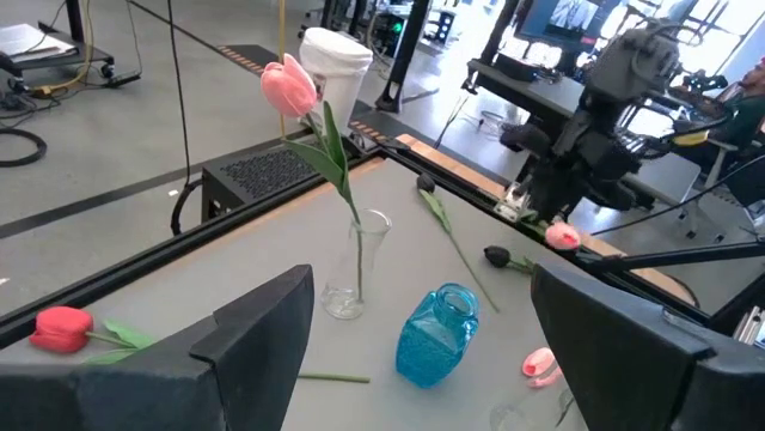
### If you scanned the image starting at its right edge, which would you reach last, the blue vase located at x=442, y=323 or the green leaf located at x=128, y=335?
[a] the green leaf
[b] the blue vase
a

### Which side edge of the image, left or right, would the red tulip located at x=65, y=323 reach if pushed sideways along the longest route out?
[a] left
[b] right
b

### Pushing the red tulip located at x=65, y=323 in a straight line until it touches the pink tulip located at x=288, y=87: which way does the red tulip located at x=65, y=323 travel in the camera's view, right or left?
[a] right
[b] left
a

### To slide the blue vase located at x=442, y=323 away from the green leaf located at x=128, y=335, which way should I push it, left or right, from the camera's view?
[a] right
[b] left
a

